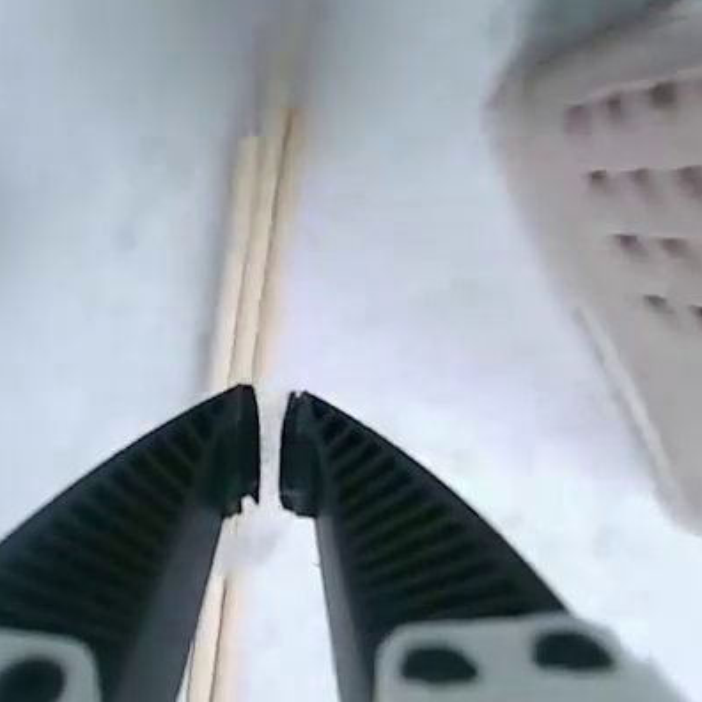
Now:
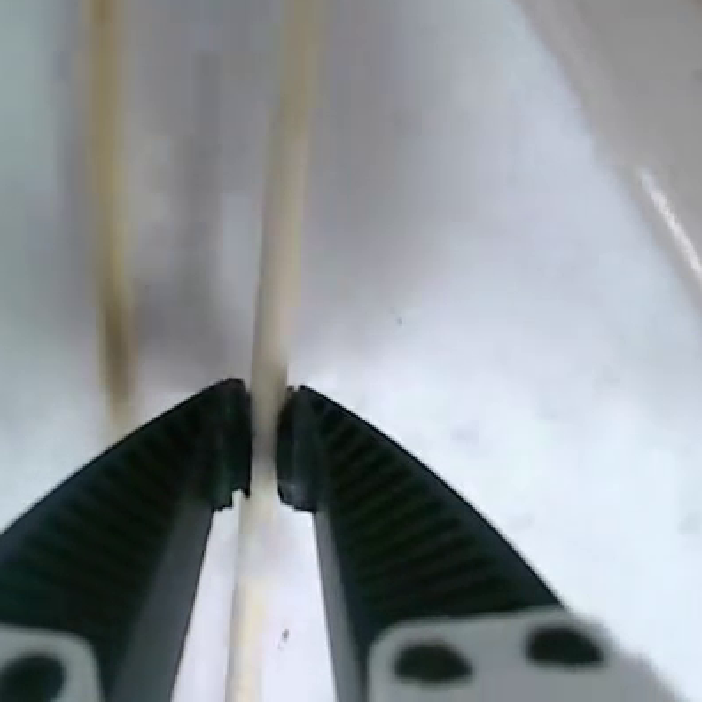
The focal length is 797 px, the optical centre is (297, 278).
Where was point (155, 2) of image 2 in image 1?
[306, 156]
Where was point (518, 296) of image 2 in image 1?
[500, 360]
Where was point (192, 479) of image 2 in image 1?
on the gripper
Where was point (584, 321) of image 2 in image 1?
[539, 381]
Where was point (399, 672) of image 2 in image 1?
on the gripper
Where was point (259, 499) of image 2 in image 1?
hidden
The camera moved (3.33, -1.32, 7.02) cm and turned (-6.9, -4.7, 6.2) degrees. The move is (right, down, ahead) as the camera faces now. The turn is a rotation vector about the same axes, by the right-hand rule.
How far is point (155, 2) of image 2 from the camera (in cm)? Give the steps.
In image 1: (306, 156)
Lens distortion: small
Corrected for the turn = (306, 156) rotated by (6.9, 4.7, -6.2) degrees = (354, 51)
Shift in x = 354 − 155 = 199 px
Pixels from centre = 354 − 297 = 57 px
Depth = (focal length × move right − pixels from centre × move ahead) / shift = (797 × 3.33 − 57 × 7.02) / 199 = (2654.01 − 400.14) / 199 = 2253.87 / 199 = 11.3 cm
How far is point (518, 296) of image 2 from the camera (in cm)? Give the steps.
In image 1: (500, 360)
Lens distortion: small
Corrected for the turn = (500, 360) rotated by (6.9, 4.7, -6.2) degrees = (573, 238)
Shift in y = 238 − 296 = -58 px
Pixels from centre = 238 − 278 = -40 px
Depth = (focal length × move down − pixels from centre × move ahead) / shift = (797 × (-1.32) − (-40) × 7.02) / (-58) = (-1052.04 − (-280.8)) / (-58) = -771.24 / (-58) = 13.3 cm
